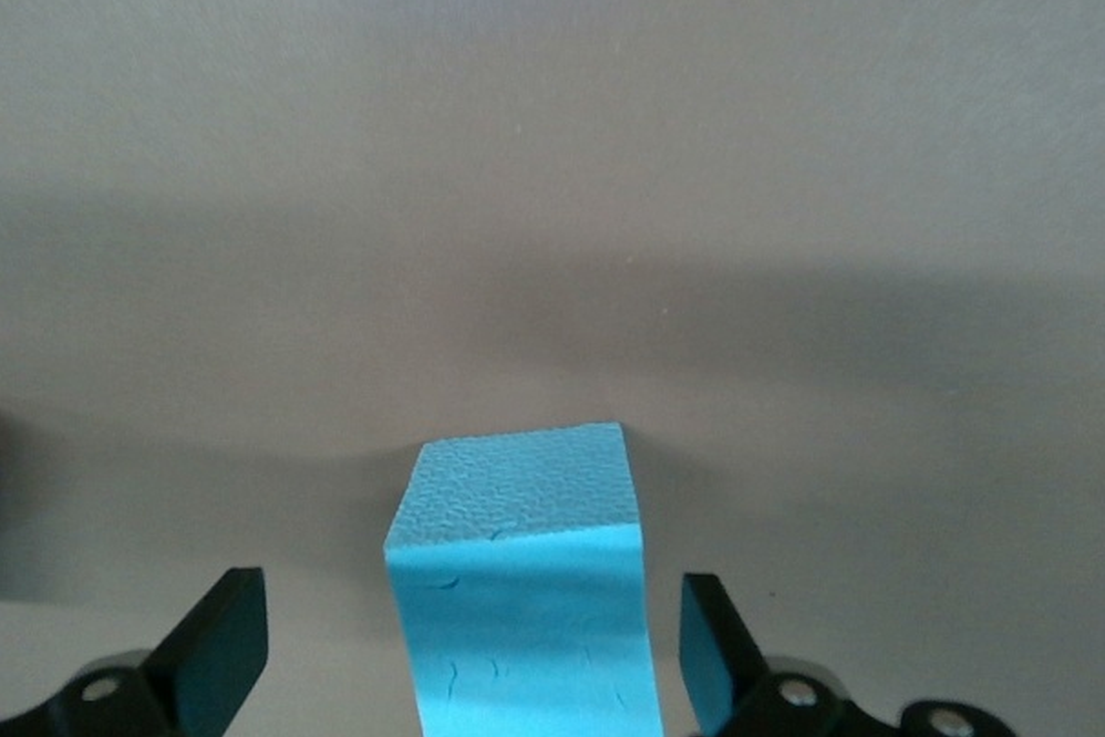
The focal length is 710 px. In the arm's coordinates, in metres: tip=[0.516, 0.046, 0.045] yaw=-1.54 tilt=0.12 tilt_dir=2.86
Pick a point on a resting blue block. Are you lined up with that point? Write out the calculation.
Resting blue block: pixel (515, 539)
Spot straight below the gripper: (479, 588)
Offset right in the image: about 0.009 m
Offset up in the image: about 0.017 m
Image right, in the arm's axes = (cos(yaw), sin(yaw)) = (cos(-1.54), sin(-1.54)) = (0.031, -1.000)
Image up, in the arm's axes = (-sin(yaw), cos(yaw)) = (1.000, 0.031)
Move = offset right * image right + offset up * image up = 0.009 * (0.031, -1.000) + 0.017 * (1.000, 0.031) = (0.017, -0.008) m
Target = tip + move = (0.516, 0.046) + (0.017, -0.008) = (0.533, 0.038) m
Length of the move = sqrt(0.017^2 + (-0.008)^2) = 0.019 m
Lined up (within 0.02 m)? 0.019 < 0.02, so yes
